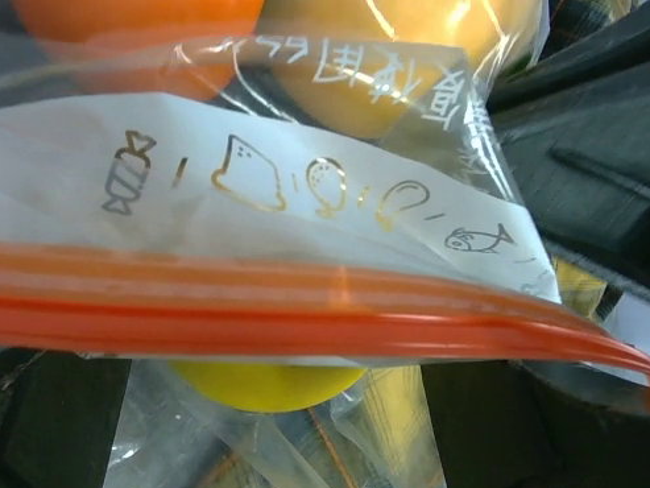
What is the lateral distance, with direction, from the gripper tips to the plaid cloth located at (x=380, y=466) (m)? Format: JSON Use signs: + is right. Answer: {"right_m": 0.048}
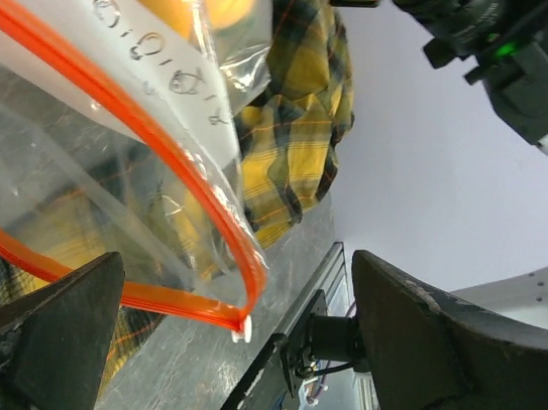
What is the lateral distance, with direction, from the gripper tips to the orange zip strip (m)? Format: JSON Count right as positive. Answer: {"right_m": -0.062}
